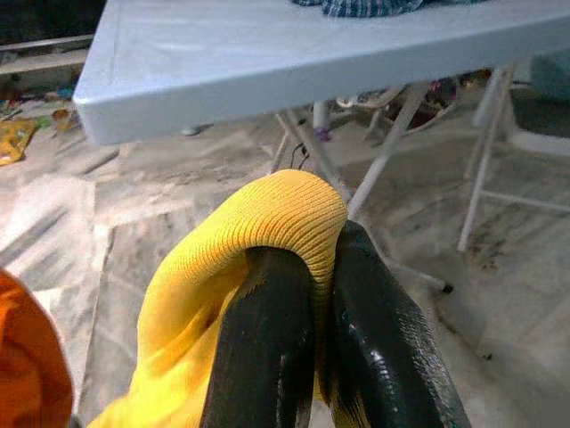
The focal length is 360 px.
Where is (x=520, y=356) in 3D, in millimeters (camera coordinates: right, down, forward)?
(543, 331, 848)

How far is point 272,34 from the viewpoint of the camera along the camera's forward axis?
430mm

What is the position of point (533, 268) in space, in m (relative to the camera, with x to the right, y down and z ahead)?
(0.697, 0.153, 1.028)

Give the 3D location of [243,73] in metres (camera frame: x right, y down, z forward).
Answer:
(-0.041, -0.129, 0.332)

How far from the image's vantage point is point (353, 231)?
0.263ft

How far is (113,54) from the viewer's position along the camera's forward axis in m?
0.40

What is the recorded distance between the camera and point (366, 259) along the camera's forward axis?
7.2cm

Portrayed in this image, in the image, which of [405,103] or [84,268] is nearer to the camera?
[405,103]

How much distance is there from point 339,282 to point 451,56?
1.324 ft

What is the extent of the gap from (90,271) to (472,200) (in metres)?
1.15

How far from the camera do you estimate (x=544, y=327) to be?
89.3 centimetres

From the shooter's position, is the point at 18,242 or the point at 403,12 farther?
the point at 18,242

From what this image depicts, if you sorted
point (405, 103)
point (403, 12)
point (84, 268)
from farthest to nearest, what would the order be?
point (84, 268) → point (405, 103) → point (403, 12)

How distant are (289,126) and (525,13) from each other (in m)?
0.40

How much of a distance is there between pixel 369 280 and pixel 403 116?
0.66 meters

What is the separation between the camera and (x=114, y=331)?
93.2cm

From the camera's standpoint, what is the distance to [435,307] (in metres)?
0.95

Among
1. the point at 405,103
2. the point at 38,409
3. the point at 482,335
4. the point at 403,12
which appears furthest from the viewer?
the point at 482,335

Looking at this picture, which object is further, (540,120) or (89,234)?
(89,234)

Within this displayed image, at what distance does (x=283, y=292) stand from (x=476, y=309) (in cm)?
102.9

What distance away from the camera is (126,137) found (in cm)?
32.4

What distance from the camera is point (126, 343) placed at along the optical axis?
0.91 meters

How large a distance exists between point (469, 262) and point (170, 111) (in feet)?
3.26
